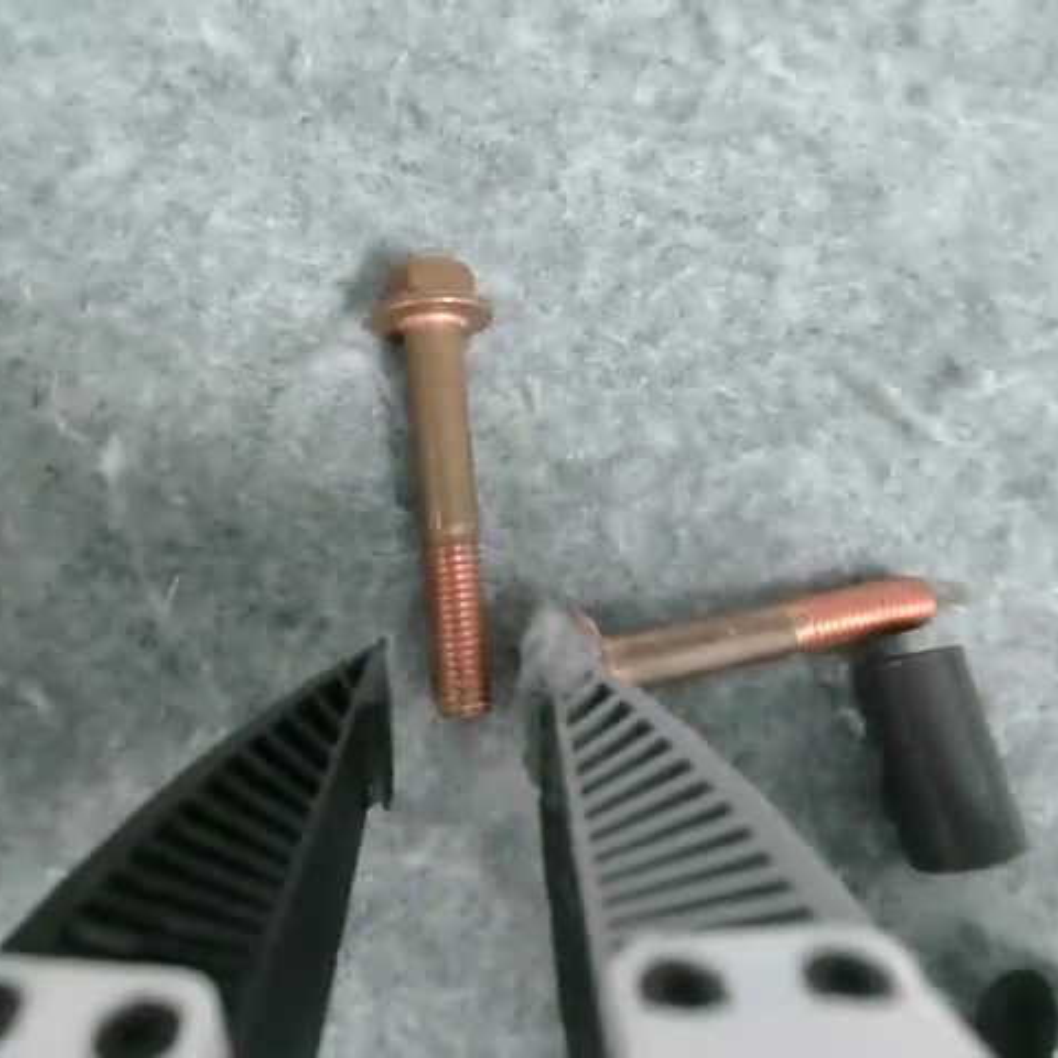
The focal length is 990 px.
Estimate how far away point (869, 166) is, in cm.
20.1
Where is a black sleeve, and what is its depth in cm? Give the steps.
Location: (942, 757)
Endpoints: (883, 771), (990, 736)
Size in the image = sqrt((990 - 883)^2 + (771 - 736)^2) = 113 px
True size: about 1.8 cm
Distance = focal length * true size / size in the image = 990 * 1.8 / 113 = 15.8 cm
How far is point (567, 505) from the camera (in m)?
0.17
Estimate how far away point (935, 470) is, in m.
0.18
